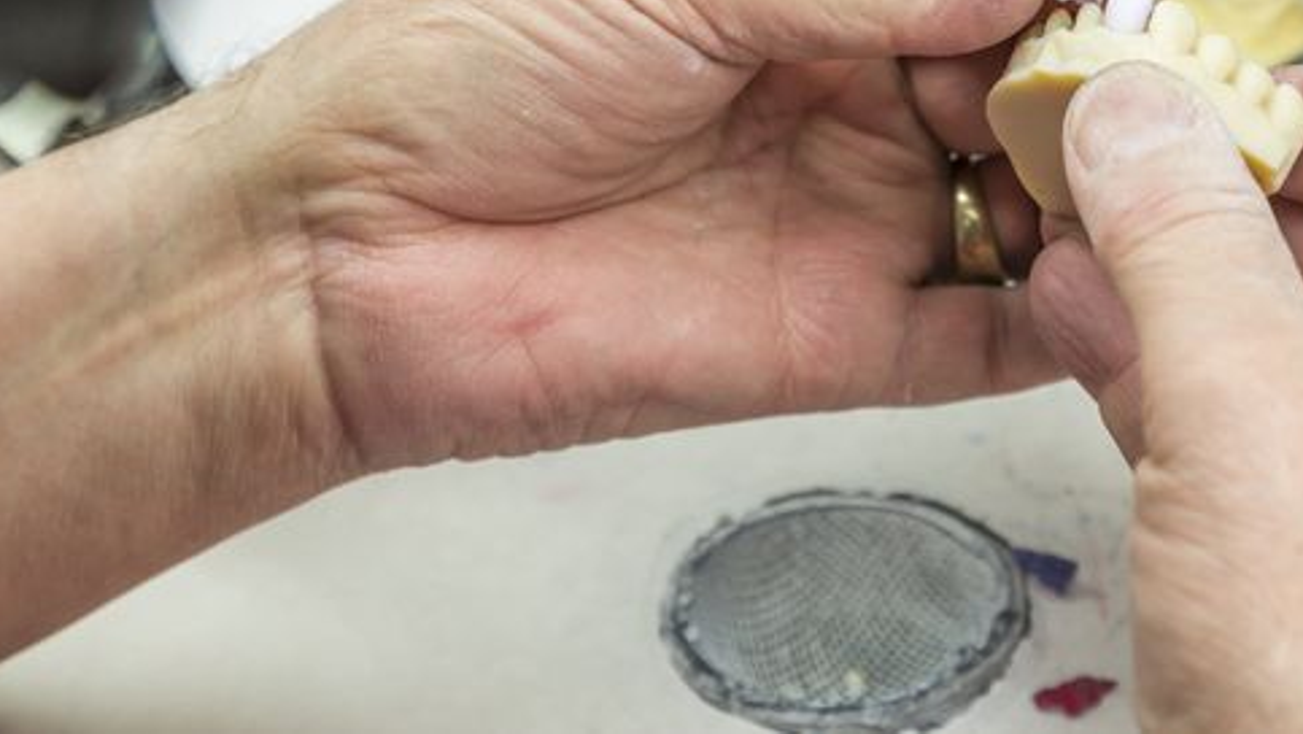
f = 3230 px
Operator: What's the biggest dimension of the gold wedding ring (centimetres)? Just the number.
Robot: 2.0
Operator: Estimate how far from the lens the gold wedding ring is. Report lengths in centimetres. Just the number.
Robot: 52.3
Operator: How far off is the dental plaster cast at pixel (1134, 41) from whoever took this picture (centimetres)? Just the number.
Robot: 46.9
